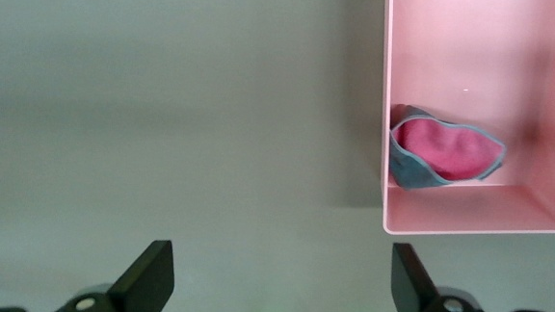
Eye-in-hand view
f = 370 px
To line up with the pink bin seen at (387,76), the gripper must shift right.
Counting only the direction the gripper points, the pink bin seen at (387,76) is ahead of the jaw tips by 26 centimeters.
To line up on the pink bin seen at (387,76), the camera view shows the gripper should go up.
